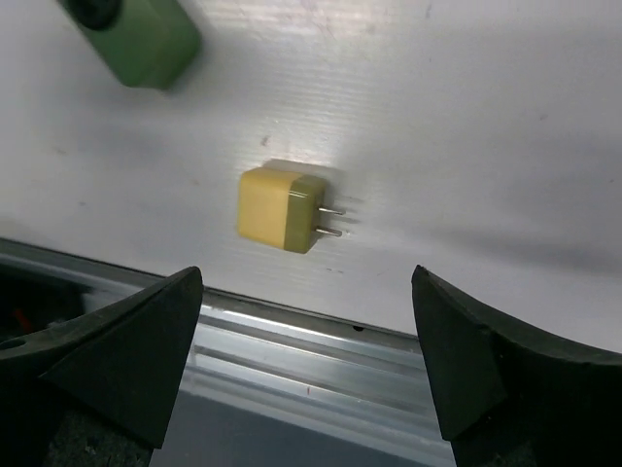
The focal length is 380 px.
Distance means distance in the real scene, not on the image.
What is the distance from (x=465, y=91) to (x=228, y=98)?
130mm

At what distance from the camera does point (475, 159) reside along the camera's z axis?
19.4 centimetres

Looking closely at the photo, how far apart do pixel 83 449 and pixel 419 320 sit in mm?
105

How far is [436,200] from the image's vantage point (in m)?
0.208

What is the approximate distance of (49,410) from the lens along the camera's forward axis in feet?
0.219

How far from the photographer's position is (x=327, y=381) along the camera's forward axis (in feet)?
0.890

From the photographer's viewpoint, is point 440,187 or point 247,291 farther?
point 247,291

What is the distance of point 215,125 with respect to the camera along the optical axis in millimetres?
232

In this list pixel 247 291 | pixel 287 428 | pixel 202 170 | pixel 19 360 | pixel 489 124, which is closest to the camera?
pixel 19 360

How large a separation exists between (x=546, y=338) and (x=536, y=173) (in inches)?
5.23

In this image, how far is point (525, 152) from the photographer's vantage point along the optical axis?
18.7cm

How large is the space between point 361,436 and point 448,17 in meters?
0.272

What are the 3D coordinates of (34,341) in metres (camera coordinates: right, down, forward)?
(-0.059, 0.023, 0.079)

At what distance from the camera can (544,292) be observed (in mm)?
206

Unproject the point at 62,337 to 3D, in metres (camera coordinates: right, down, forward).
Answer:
(-0.055, 0.023, 0.082)

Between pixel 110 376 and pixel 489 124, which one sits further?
pixel 489 124

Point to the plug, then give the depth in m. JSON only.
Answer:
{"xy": [282, 209], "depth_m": 0.207}

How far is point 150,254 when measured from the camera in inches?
11.16
